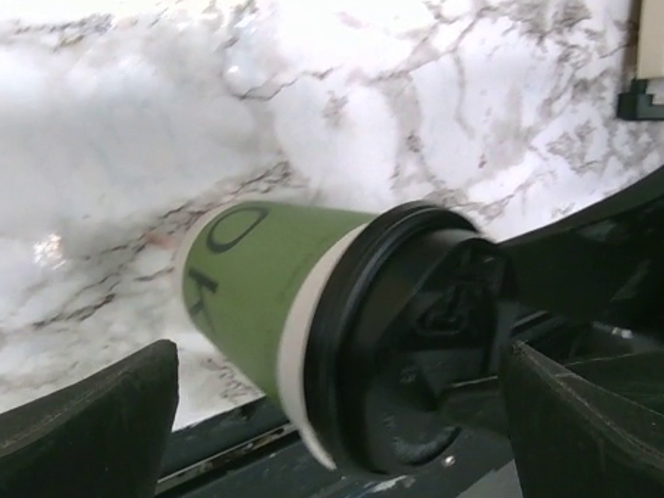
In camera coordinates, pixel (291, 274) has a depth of 17.2 cm.
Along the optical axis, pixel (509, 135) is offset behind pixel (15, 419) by 28.6 cm.
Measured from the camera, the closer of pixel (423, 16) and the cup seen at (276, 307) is the cup seen at (276, 307).
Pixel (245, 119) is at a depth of 24.9 cm.
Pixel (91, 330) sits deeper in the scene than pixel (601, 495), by 14.3 cm.
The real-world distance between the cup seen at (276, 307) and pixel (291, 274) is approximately 1.1 cm.
